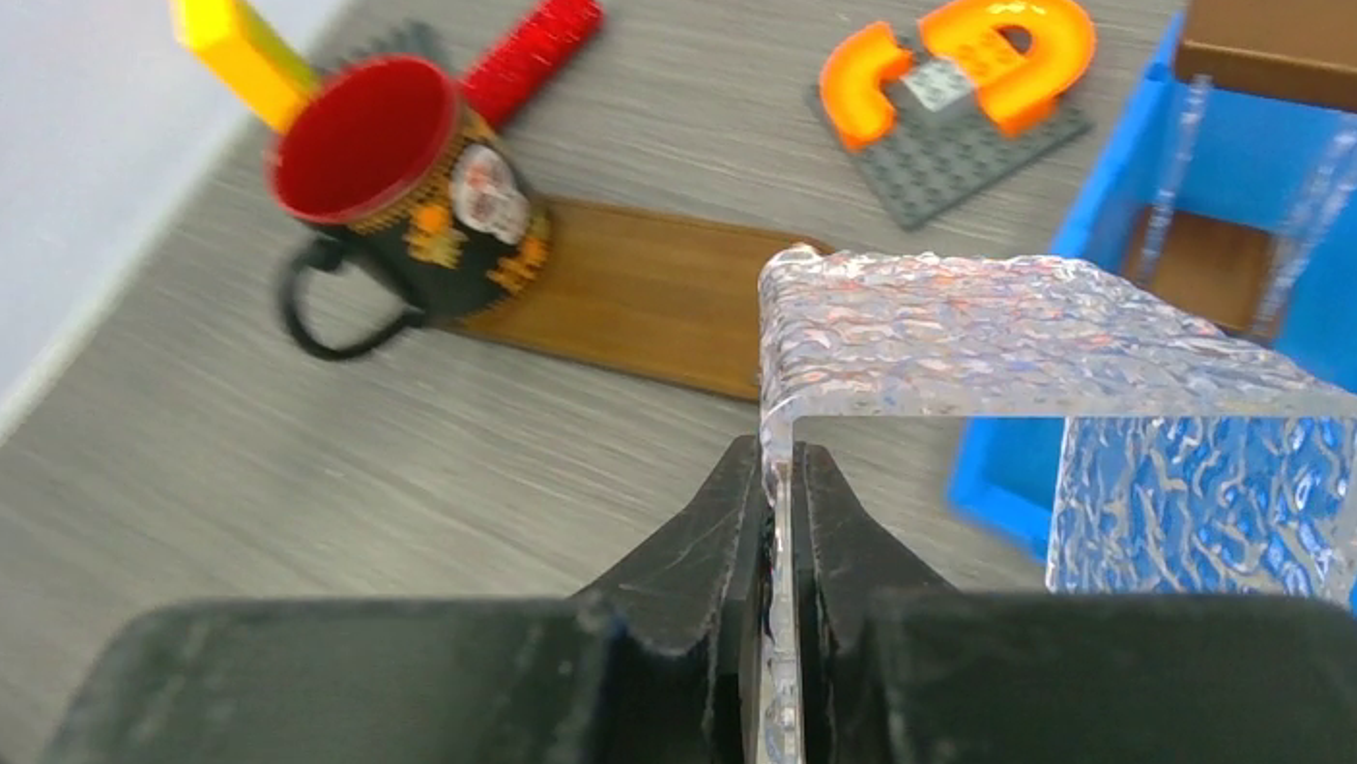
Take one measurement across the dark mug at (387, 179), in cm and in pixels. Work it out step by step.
Real size ≈ 14.0 cm
Edges: (353, 68), (432, 323)
Size in pixels = √((432 − 353)² + (323 − 68)²) = 267 px
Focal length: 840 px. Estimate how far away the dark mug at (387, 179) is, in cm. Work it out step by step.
Depth = focal length × real size ÷ size in pixels = 840 × 14.0 ÷ 267 = 44.0 cm
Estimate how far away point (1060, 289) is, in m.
0.172
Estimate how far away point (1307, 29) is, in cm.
26.2
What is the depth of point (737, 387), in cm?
43.9
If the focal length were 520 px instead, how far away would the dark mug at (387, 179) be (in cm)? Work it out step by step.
Depth = focal length × real size ÷ size in pixels = 520 × 14.0 ÷ 267 = 27.3 cm
